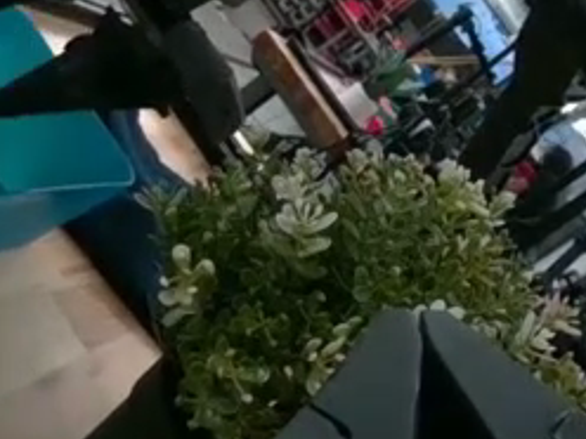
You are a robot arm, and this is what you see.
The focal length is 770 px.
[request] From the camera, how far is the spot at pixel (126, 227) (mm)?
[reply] 475
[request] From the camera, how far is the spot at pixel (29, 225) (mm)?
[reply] 385
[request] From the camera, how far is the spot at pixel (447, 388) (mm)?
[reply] 82
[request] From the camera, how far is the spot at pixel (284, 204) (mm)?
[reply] 261
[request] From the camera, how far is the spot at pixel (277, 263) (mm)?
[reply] 257
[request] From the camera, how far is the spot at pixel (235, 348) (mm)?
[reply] 246
